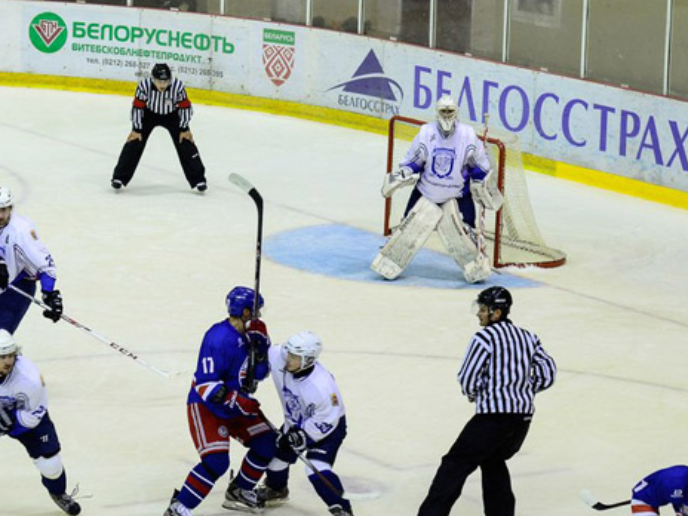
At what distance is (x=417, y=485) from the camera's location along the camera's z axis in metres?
17.6

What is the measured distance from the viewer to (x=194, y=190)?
30598 millimetres

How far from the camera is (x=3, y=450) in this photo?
18.1m

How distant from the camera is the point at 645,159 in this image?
31338mm

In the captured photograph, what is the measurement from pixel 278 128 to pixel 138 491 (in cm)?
1931

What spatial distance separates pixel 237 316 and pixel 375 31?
67.6 ft

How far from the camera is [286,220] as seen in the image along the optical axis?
29.1m

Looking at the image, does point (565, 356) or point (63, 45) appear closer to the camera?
point (565, 356)

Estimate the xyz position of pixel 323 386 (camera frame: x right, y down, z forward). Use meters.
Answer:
(-0.08, 0.53, 15.66)

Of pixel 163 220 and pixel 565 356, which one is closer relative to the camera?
pixel 565 356

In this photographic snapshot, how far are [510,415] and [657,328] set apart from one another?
26.5ft

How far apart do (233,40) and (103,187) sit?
7.41 meters

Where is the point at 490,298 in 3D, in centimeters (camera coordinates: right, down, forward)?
(61, 17, 1565)

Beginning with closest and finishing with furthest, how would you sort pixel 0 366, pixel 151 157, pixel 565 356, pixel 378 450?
pixel 0 366 → pixel 378 450 → pixel 565 356 → pixel 151 157

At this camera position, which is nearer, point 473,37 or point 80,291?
point 80,291

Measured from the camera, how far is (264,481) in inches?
664

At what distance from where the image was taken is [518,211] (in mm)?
27381

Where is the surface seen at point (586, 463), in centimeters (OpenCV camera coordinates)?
(118, 100, 1838)

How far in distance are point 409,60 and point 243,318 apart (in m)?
19.7

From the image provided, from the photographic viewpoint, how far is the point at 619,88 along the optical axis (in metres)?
31.7

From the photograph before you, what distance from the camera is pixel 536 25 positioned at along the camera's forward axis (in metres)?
33.8

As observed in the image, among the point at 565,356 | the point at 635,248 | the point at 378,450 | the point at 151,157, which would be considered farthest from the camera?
the point at 151,157

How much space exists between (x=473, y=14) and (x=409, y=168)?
384 inches
